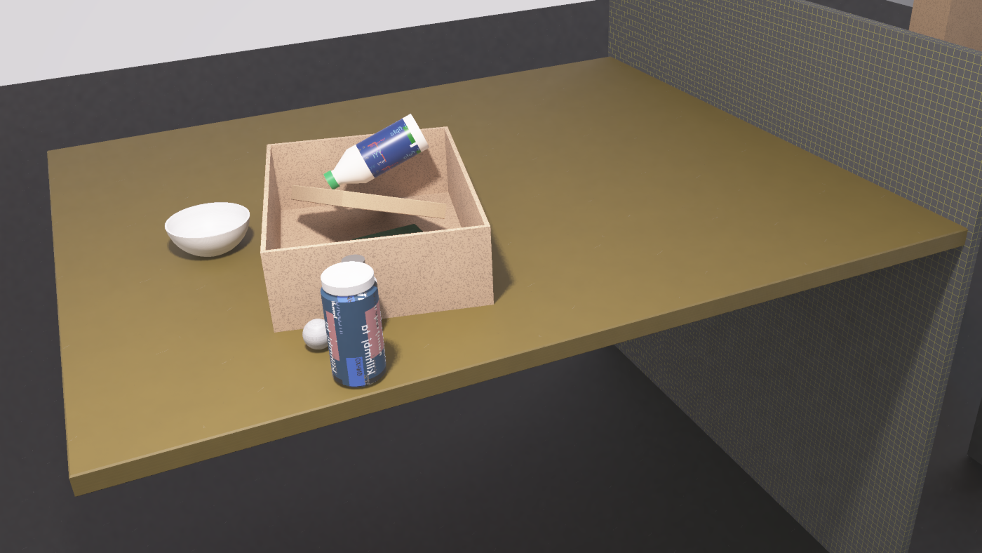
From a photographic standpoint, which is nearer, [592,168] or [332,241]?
[332,241]

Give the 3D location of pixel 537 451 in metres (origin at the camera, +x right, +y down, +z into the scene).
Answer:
(0.113, 0.423, 2.308)

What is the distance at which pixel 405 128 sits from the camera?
1.516 m

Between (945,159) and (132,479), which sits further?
(945,159)

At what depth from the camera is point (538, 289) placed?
135.5 centimetres

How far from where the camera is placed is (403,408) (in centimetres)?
248.0

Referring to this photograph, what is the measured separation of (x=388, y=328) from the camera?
4.196 ft

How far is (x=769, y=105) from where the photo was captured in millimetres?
1839

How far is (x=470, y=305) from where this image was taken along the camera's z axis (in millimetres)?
1317

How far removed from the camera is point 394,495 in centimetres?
219.1

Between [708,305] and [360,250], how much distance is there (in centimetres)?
48.0

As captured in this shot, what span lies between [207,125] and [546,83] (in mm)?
756

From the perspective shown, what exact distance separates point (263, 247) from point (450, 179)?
1.470 feet

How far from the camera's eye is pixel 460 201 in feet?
4.936

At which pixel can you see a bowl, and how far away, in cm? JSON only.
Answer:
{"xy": [208, 225], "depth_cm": 154.0}

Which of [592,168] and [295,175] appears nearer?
[295,175]

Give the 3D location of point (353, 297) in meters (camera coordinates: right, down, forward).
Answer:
(-0.158, 0.024, 1.099)

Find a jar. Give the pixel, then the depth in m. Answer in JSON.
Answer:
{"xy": [353, 323], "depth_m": 1.111}

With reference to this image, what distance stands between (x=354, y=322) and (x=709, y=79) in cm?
117.9
